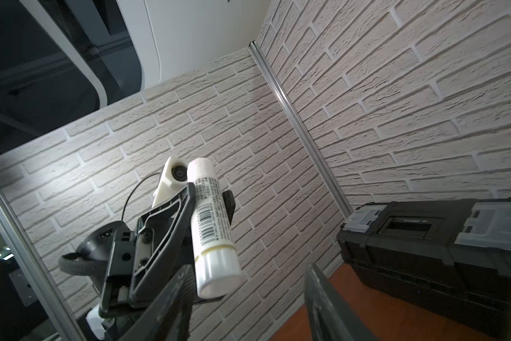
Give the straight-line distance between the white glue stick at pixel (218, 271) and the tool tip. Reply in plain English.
The distance separating the white glue stick at pixel (218, 271) from the fingertips is 2.3 cm.

